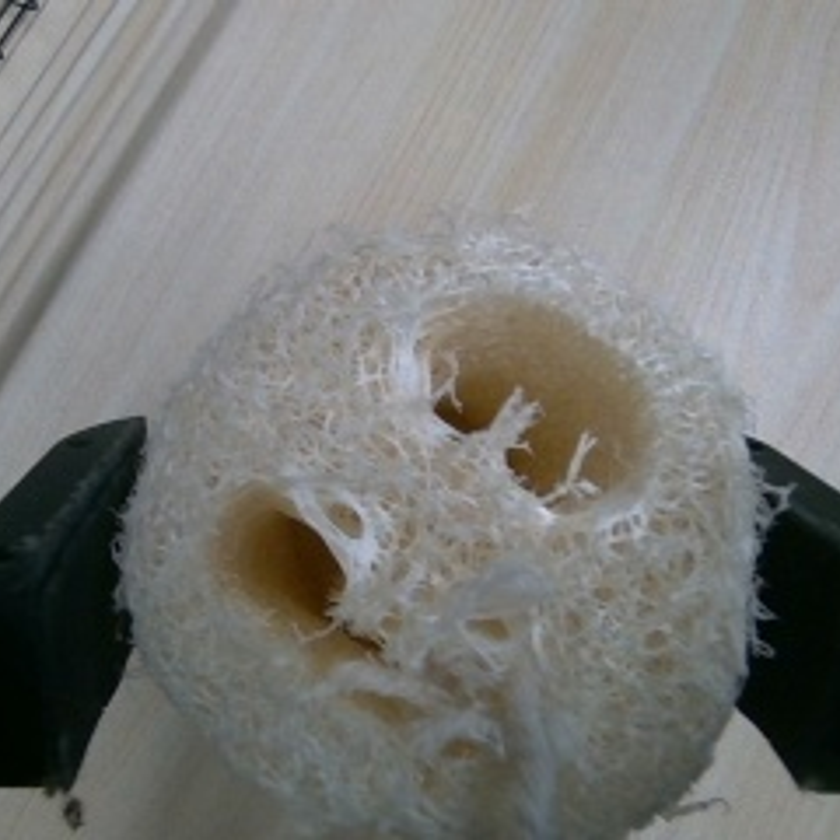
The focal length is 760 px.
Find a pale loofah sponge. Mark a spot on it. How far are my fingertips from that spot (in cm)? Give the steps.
Where the fingertips would meet: at (401, 470), depth ≈ 11.4 cm
Pale loofah sponge: at (446, 516), depth ≈ 6.8 cm
Forward = object depth − fingertip depth = 6.8 − 11.4 = -4.6 cm
Right of the fingertips ≈ 0.0 cm
Down from the fingertips ≈ 0.1 cm
Total distance = √(forward² + right² + down²) = √((-4.6)² + 0.0² + 0.1²) = 4.6 cm
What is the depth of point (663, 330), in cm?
7.6
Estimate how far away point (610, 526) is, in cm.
6.8
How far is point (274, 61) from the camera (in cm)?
16.5
